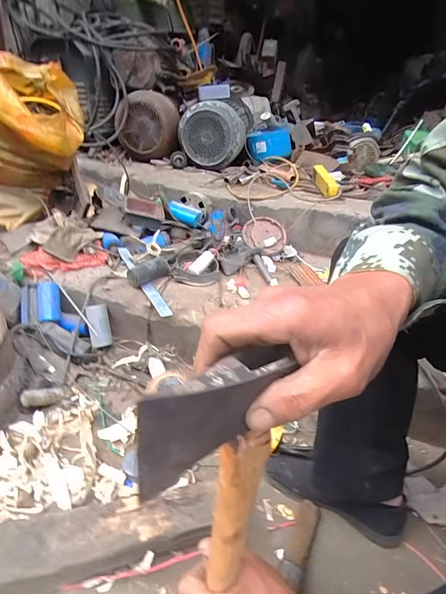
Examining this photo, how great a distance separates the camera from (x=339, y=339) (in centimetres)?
20.4

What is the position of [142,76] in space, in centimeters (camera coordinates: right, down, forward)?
(-34.2, -93.5, 149.9)

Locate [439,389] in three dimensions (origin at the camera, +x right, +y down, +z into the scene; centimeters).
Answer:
(44.3, 19.0, 72.3)

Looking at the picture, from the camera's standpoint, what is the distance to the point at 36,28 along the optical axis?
157.5 cm

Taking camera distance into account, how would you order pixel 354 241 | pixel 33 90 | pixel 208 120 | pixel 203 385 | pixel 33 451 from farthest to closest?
pixel 208 120
pixel 33 90
pixel 33 451
pixel 354 241
pixel 203 385

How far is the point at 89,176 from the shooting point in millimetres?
1392

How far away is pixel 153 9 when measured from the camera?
1.713 meters

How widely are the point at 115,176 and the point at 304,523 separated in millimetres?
1340

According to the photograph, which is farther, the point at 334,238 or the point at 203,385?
the point at 334,238

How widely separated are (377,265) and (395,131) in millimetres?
2327

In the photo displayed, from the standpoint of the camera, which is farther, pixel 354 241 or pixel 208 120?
pixel 208 120

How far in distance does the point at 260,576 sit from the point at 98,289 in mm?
745

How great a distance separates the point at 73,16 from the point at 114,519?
7.093 ft

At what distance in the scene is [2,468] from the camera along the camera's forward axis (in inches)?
24.78

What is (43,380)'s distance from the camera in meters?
0.814

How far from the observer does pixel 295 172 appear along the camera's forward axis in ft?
4.635

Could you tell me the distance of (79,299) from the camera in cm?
95.8

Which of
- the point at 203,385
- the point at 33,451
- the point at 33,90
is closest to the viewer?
the point at 203,385

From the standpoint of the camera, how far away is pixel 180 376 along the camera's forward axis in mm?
768

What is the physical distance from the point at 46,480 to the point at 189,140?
1287mm

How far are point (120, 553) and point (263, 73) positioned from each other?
2527mm

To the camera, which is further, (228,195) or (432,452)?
(228,195)

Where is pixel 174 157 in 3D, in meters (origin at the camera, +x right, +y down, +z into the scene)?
(-0.205, -0.591, 1.502)
